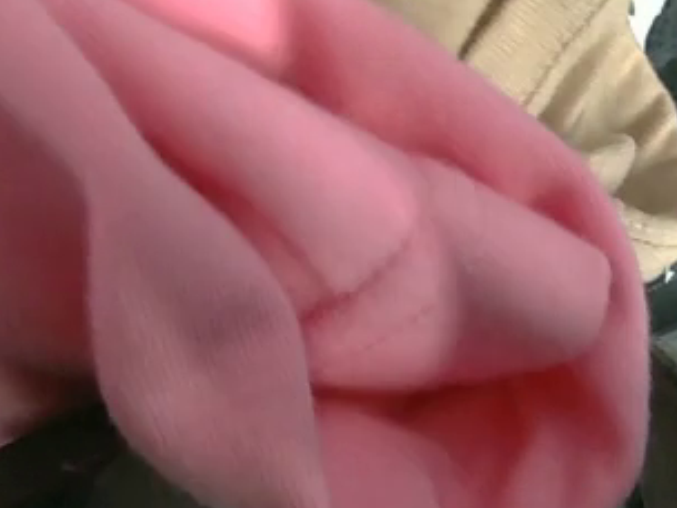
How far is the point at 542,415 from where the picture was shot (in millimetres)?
98

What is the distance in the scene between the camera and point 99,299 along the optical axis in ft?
0.282

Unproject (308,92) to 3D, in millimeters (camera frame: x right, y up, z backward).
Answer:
(-3, 18, -99)

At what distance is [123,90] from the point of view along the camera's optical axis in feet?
0.298

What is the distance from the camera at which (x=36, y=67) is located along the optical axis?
3.46 inches

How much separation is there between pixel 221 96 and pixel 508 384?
45 millimetres

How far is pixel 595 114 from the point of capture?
0.153 metres

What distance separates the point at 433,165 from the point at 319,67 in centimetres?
1.7

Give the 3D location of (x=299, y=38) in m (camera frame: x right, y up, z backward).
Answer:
(-0.004, 0.024, -0.098)

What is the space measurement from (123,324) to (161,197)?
13mm

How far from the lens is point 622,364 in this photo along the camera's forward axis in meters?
0.095

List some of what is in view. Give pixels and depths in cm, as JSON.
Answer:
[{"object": "salmon-pink t-shirt", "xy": [172, 217], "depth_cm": 8.7}]

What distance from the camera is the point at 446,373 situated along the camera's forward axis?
3.84 inches

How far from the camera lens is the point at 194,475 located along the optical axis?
8.7 cm
